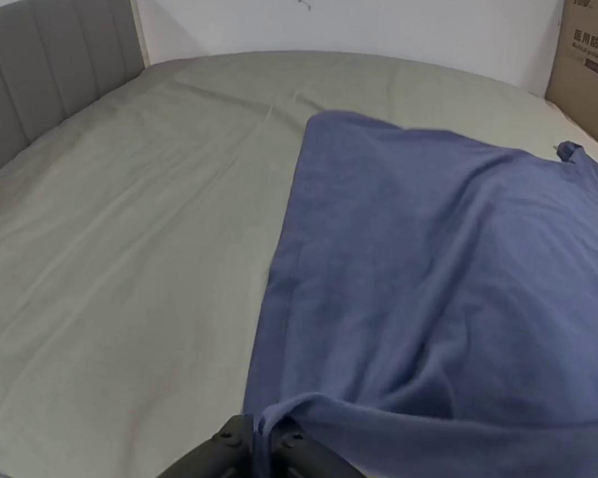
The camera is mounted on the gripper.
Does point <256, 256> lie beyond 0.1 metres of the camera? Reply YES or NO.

YES.

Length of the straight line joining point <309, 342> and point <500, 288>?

The distance from point <309, 342> to point <500, 288> is 0.166 metres.

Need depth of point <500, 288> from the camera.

Point <500, 288> is at a depth of 0.228 metres.

